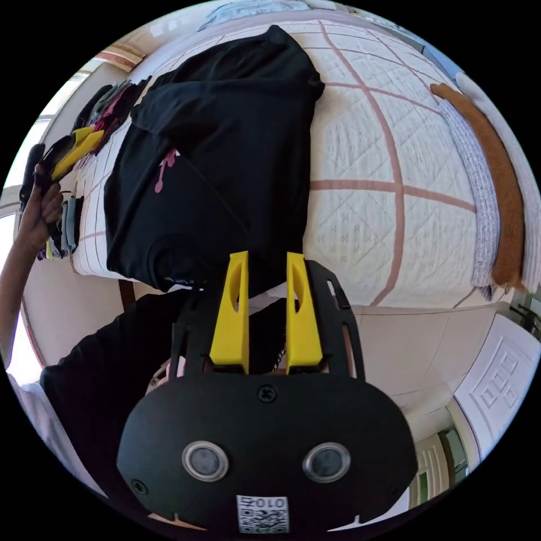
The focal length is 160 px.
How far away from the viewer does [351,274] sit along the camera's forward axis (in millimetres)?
167

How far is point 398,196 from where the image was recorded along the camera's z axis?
0.411 feet

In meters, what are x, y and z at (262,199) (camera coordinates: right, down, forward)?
(-0.007, -0.084, 0.162)

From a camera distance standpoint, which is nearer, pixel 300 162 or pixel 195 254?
pixel 300 162

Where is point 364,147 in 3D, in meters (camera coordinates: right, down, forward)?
(0.109, -0.146, 0.124)

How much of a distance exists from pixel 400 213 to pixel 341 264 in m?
0.092

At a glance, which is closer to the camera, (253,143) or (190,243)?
(253,143)

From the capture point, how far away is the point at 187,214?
0.191m

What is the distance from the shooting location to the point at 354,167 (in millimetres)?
134

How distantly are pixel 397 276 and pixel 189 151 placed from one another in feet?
1.062

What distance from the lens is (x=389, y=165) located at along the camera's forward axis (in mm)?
120

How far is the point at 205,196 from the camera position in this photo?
0.591ft

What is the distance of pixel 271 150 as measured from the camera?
14.5 cm

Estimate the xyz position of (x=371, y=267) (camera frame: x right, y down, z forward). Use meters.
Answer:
(0.115, -0.009, 0.155)

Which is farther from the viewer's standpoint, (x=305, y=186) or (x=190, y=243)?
(x=190, y=243)

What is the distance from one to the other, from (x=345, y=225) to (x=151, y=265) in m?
0.298

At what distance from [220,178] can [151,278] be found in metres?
0.214

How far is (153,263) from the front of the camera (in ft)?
0.732

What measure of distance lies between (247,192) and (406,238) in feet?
0.620

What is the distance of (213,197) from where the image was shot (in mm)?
178

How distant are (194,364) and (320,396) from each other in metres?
0.052
